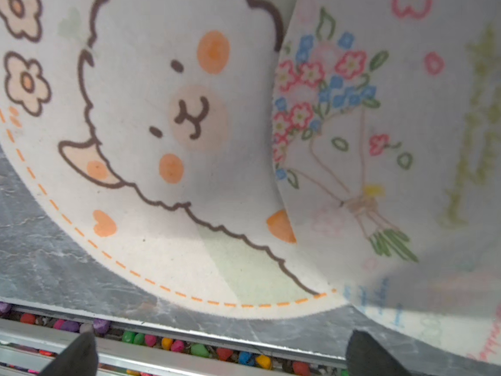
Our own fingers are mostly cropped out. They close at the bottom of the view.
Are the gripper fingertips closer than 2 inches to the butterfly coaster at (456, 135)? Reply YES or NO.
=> NO.
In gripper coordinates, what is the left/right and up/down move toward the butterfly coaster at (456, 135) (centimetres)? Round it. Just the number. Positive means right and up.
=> 6, 6
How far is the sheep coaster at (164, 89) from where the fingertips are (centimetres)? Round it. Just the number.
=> 8
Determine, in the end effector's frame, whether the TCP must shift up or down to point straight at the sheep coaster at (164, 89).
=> up
